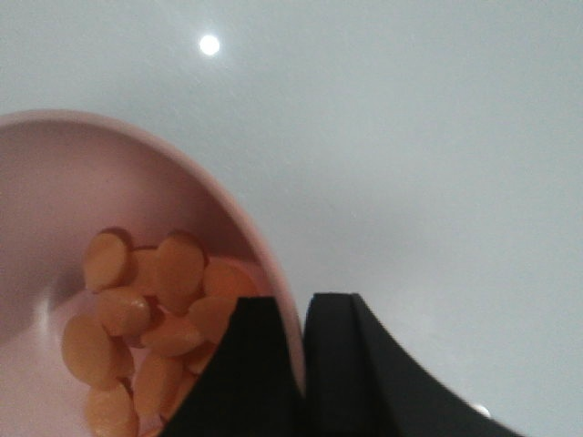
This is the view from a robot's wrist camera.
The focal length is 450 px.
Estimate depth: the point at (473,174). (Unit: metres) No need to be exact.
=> 0.22
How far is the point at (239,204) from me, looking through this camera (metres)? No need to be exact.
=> 0.22
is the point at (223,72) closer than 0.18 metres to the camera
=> nope
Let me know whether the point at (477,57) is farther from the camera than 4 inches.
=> yep
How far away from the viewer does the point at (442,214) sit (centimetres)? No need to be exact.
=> 22
